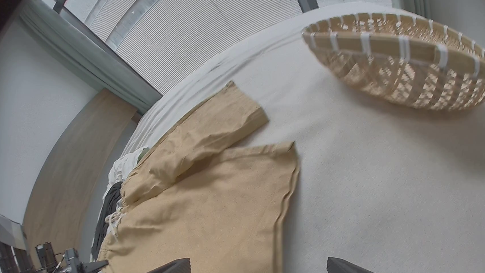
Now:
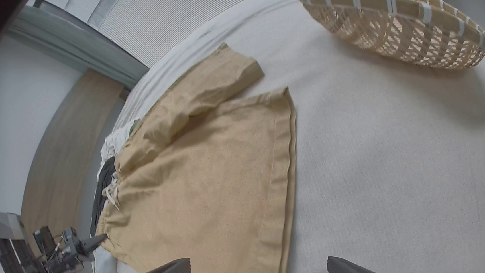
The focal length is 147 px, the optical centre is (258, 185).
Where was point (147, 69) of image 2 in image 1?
[160, 96]
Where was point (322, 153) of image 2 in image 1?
[326, 215]
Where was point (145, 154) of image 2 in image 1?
[149, 189]
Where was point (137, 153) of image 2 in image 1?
[142, 187]
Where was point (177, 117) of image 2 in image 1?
[181, 161]
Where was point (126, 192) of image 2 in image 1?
[126, 226]
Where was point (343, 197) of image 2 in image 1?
hidden
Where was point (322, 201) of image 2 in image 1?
[323, 266]
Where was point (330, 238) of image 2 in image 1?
out of view
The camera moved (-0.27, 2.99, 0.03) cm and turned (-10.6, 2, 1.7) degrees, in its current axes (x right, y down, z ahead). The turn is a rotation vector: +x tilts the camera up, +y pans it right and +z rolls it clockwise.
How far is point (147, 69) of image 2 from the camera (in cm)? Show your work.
Match in image 1: (160, 96)
Lens distortion: too large to triangulate
Depth by eye ≈ 80.7 cm
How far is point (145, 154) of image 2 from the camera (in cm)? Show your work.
Match in image 1: (149, 189)
Lens distortion: too large to triangulate
Depth by eye ≈ 24.8 cm
